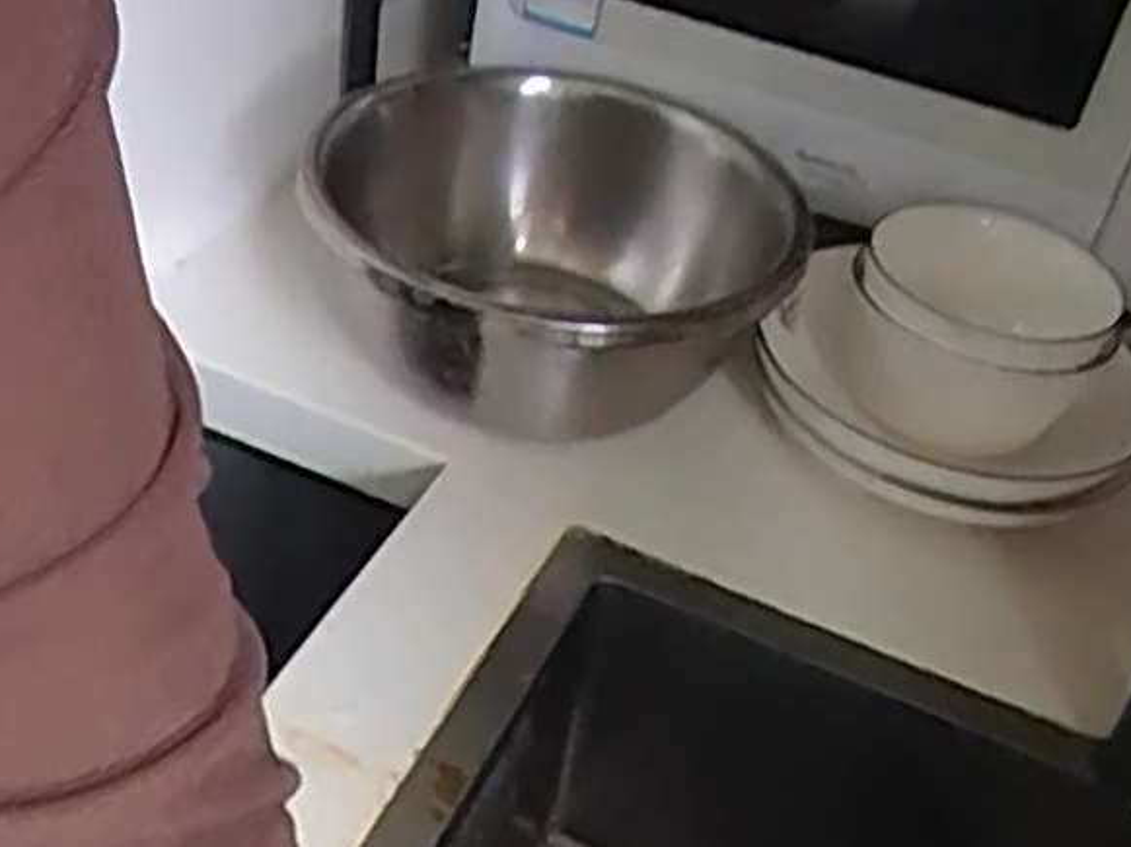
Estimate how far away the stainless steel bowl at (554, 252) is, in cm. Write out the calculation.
Endpoints: (304, 214), (811, 217)
Physical size ≈ 26.0 cm
Size in pixels = √((811 − 304)² + (217 − 214)²) = 507 px
Focal length ≈ 1460 px
Distance = focal length × physical size / size in pixels = 1460 × 26.0 / 507 = 74.9 cm
